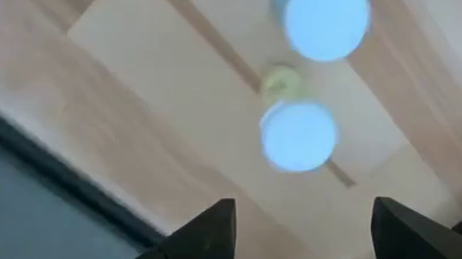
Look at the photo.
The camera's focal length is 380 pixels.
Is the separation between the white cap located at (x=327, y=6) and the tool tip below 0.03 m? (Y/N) N.
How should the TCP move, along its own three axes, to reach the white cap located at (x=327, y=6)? Right by 0.007 m, up by 0.057 m, forward by 0.028 m.
